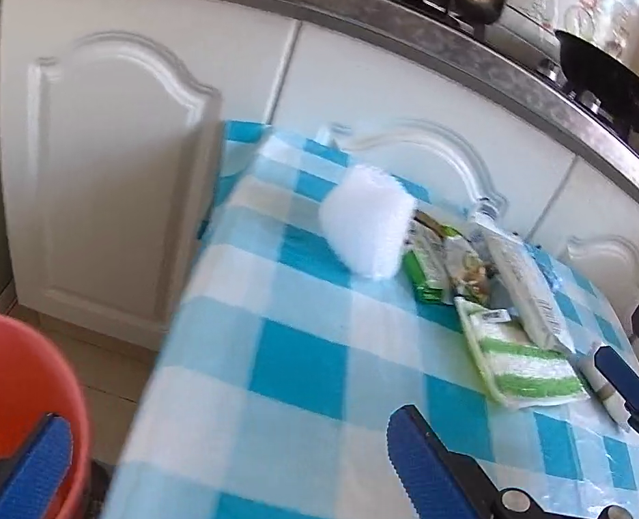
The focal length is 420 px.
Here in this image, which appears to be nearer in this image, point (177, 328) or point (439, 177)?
point (177, 328)

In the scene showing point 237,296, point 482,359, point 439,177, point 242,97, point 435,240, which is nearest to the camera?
point 237,296

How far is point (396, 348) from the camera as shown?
27.4 centimetres

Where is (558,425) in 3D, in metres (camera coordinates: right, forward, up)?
(0.206, 0.286, -0.126)

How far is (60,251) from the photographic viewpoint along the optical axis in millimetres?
608

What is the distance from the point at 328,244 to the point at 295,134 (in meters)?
0.220

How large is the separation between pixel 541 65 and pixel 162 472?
0.684 meters

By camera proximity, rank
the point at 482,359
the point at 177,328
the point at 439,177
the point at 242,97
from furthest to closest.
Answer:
1. the point at 439,177
2. the point at 242,97
3. the point at 482,359
4. the point at 177,328

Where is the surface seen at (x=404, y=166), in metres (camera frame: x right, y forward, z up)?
(0.113, 0.526, 0.119)

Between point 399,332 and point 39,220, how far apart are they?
59.2 cm

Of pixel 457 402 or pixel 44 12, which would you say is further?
pixel 44 12

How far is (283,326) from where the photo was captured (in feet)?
0.814

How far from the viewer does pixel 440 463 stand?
0.083 m

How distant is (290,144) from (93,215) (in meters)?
0.329

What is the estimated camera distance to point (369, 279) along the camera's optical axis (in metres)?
0.324

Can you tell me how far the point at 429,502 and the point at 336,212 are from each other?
24.8 centimetres

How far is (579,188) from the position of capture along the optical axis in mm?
528

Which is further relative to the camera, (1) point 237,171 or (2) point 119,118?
(2) point 119,118

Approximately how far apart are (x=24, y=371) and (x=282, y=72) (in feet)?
1.364

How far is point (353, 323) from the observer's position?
10.90 inches

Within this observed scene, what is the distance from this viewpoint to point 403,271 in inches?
13.80

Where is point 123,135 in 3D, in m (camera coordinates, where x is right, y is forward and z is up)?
(-0.252, 0.495, 0.172)

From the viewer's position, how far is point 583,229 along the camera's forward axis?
56.7cm
